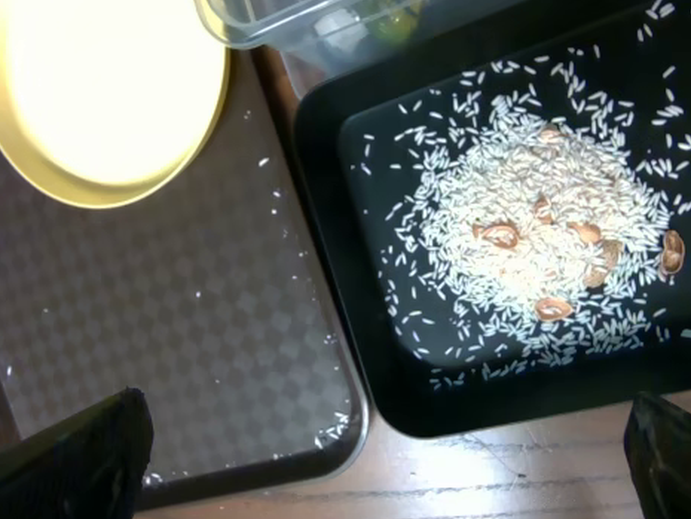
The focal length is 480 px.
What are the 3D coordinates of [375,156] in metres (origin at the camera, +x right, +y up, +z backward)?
(0.017, 0.058, -0.272)

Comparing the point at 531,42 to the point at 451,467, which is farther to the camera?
the point at 451,467

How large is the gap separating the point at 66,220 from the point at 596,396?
1.148ft

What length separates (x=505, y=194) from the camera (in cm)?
25.0

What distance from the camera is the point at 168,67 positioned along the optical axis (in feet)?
1.002

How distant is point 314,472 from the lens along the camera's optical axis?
0.988 ft

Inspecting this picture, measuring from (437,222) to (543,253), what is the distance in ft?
0.192

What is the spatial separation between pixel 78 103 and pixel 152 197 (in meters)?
0.081

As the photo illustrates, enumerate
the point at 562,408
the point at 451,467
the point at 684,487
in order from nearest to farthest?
the point at 684,487, the point at 562,408, the point at 451,467

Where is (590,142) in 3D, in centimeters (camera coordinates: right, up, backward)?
(12.4, 5.9, -23.4)

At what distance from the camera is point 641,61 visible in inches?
8.77

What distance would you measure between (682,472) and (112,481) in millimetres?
97

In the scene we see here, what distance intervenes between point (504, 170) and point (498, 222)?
28mm

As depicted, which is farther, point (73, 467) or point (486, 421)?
point (486, 421)

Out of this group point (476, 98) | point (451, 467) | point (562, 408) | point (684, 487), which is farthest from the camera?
point (451, 467)

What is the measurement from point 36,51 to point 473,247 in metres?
0.312

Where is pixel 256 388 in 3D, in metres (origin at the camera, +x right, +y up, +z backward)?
(-0.057, -0.083, -0.316)

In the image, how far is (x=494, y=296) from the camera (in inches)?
10.21

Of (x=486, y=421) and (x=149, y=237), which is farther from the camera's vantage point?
(x=149, y=237)

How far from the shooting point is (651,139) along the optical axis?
0.225 metres

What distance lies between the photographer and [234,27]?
0.617 feet

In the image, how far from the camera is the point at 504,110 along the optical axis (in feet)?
0.808

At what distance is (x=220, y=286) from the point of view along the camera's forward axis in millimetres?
314
